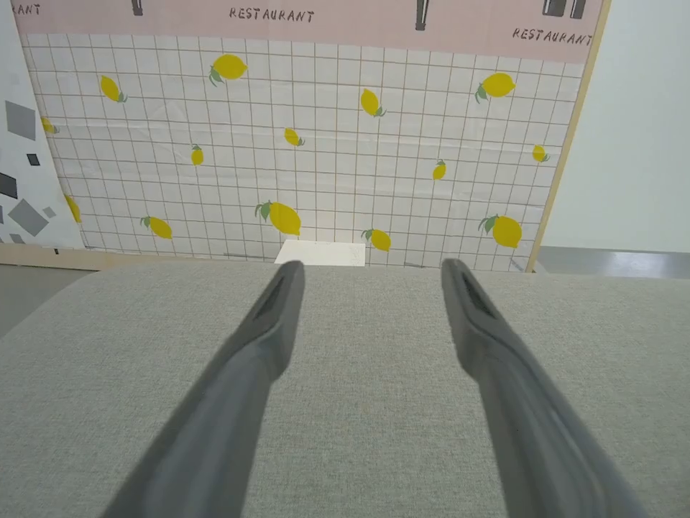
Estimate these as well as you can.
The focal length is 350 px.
How far away from the viewer does pixel x=456, y=453 sit? Tell me briefly.
Answer:
Approximately 0.217 metres.
What depth would a depth sensor at the camera report for pixel x=126, y=119? Answer in a sentence.
Answer:
Pixel x=126, y=119 sits about 0.803 metres away.
Which sits closer to the camera, pixel x=129, y=204 or pixel x=351, y=432, in this frame? Tell me briefly.
Answer:
Pixel x=351, y=432, I think.
Could you figure out which of pixel x=546, y=107 and pixel x=233, y=211 is farther away? Answer in a sentence.
Answer:
That would be pixel x=233, y=211.
How far does pixel x=466, y=418 lie from the point of view of this shot? Tell me briefly.
Answer:
Around 0.238 metres.
